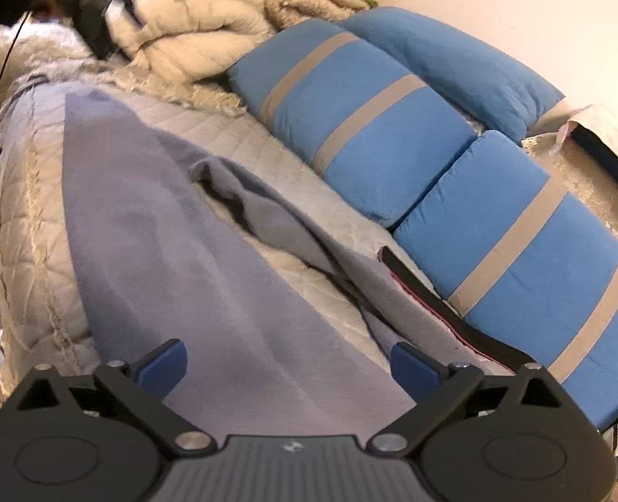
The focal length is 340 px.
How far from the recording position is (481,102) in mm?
635

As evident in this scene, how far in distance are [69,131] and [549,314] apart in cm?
74.8

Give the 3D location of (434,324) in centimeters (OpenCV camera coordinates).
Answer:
(13.0, 7.4, 32.3)

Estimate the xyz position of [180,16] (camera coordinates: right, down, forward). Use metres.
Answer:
(-0.286, -0.547, 0.590)

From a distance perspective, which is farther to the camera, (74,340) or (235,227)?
(235,227)

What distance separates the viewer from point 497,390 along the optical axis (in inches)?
2.80

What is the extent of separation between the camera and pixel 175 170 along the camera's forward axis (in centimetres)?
32.4

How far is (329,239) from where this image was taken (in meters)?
0.364

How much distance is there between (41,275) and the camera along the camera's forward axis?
0.184 metres

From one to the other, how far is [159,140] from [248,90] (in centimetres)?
47.9

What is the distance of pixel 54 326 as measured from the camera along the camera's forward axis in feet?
0.543

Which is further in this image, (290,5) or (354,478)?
(290,5)

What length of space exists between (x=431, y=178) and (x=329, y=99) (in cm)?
28.1

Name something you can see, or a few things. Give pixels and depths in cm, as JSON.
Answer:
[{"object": "lavender-grey garment", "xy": [148, 230], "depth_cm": 25.1}, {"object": "black strap", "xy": [428, 293], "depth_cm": 51.5}, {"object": "quilted white bed cover", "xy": [247, 140], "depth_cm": 66.2}]

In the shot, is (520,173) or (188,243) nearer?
(188,243)

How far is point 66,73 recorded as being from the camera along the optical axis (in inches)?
16.92

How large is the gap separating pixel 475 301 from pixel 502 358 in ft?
0.376

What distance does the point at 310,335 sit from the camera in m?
0.257
